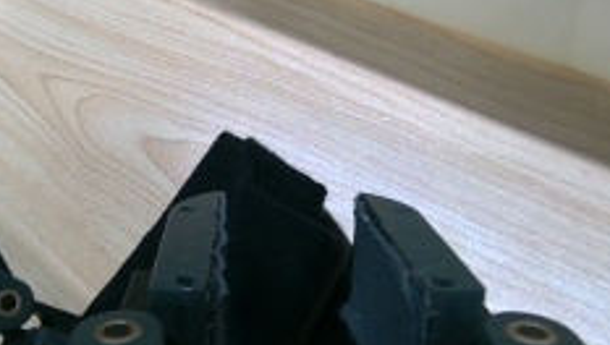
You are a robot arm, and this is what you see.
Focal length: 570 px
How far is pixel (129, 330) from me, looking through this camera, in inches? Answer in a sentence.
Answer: Along the camera's viewing axis, pixel (129, 330) is 2.6 in out.
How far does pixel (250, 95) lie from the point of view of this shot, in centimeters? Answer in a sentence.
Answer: Relative to the camera, pixel (250, 95) sits at a depth of 20.6 cm.
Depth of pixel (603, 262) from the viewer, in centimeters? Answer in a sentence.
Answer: Measured from the camera, pixel (603, 262) is 15.1 cm away.
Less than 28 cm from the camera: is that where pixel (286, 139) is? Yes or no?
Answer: yes
